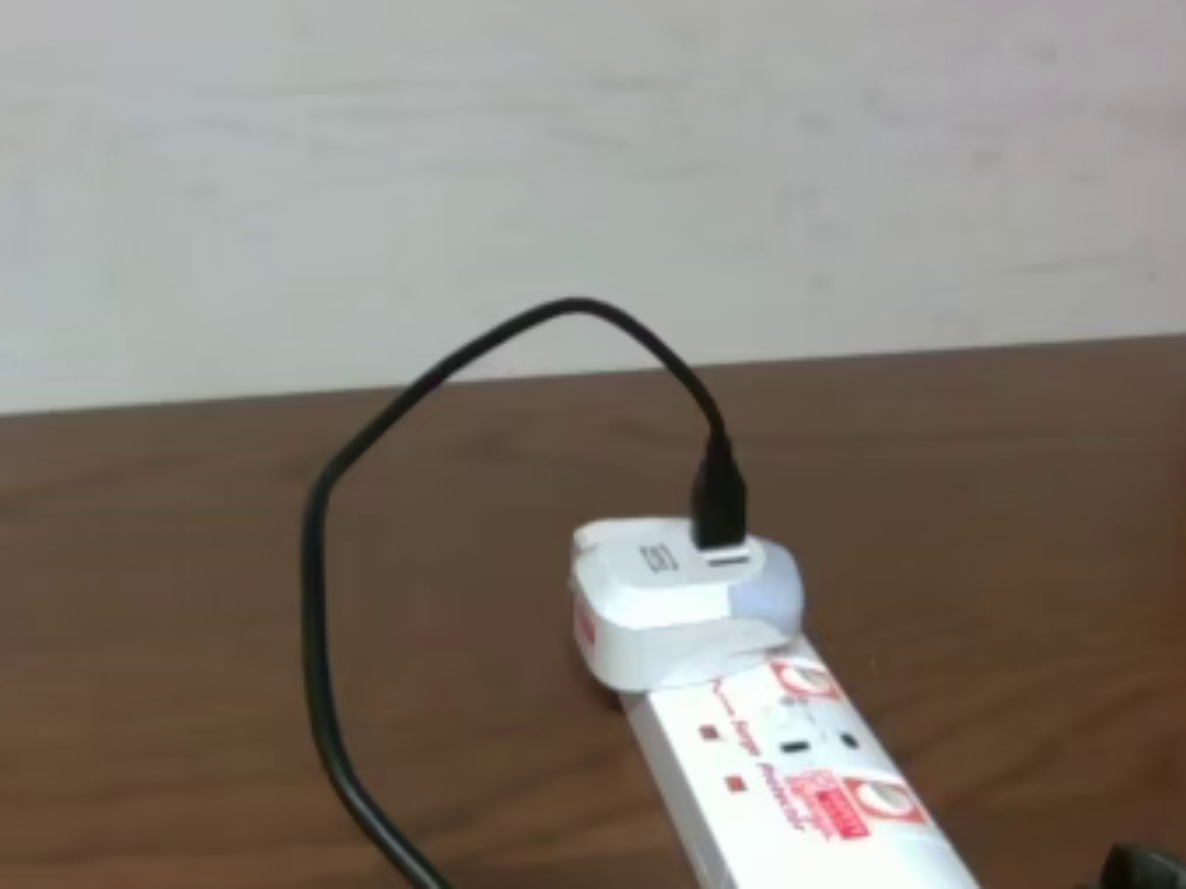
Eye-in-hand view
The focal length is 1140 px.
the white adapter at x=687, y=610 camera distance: 343 mm
